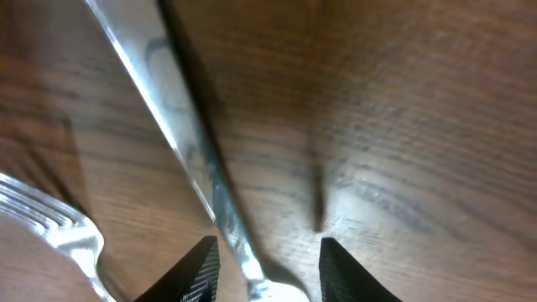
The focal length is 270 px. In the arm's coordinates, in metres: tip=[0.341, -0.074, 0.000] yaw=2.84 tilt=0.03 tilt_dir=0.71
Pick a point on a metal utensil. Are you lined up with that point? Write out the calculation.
Metal utensil: at (129, 18)
Going straight down, the gripper lands at: (266, 229)
Gap right in the picture ~ -0.036 m
Gap up in the picture ~ 0.073 m
Picture right, in the arm's axes = (cos(yaw), sin(yaw)) = (cos(2.84), sin(2.84)) = (-0.955, 0.297)
Picture up, in the arm's axes = (-sin(yaw), cos(yaw)) = (-0.297, -0.955)
Move = gap right * picture right + gap up * picture up = -0.036 * (-0.955, 0.297) + 0.073 * (-0.297, -0.955) = (0.013, -0.080) m
New position = tip + move = (0.341, -0.074) + (0.013, -0.080) = (0.354, -0.154) m
Length of the move = sqrt(0.013**2 + (-0.080)**2) = 0.081 m
Lined up (within 0.02 m)? 0.081 >= 0.02, so no
